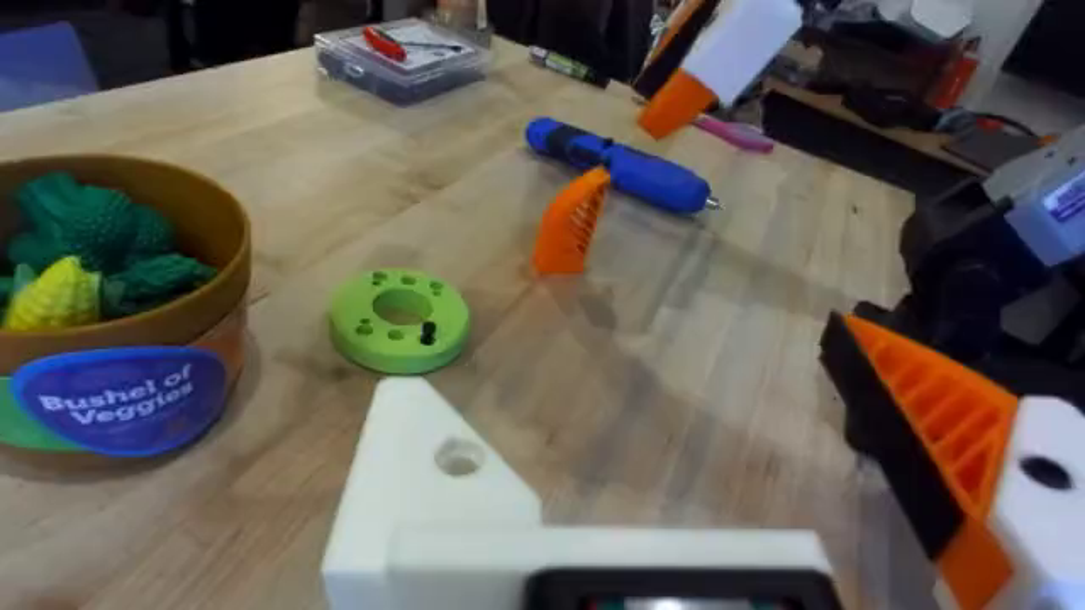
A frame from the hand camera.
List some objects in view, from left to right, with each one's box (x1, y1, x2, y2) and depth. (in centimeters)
brown toy bushel bucket: [0, 156, 251, 466], 24.2 cm
yellow toy corn: [3, 256, 102, 330], 23.3 cm
clear plastic box: [315, 19, 490, 105], 73.9 cm
green round disc: [329, 269, 470, 374], 38.3 cm
blue electric screwdriver: [526, 117, 719, 214], 61.7 cm
green marker: [529, 46, 609, 88], 93.8 cm
pink pen: [693, 115, 775, 154], 85.9 cm

